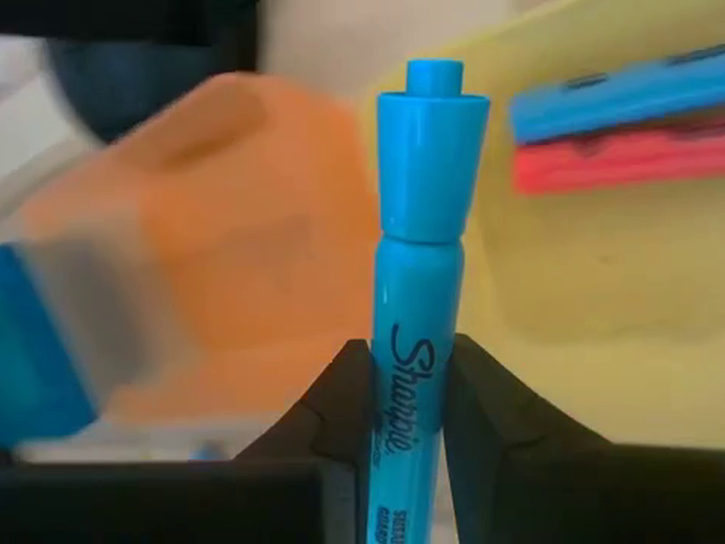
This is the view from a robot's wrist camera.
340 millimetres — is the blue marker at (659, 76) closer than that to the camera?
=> yes
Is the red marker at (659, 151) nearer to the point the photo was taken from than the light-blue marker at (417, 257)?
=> no
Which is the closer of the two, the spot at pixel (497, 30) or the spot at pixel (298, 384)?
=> spot at pixel (497, 30)
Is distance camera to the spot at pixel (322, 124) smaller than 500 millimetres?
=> yes
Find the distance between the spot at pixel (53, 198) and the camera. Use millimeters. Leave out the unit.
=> 246
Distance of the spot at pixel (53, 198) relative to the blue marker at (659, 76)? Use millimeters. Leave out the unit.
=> 269
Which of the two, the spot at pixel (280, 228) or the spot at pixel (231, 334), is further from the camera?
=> spot at pixel (231, 334)
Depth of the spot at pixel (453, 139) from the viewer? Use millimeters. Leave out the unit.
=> 79
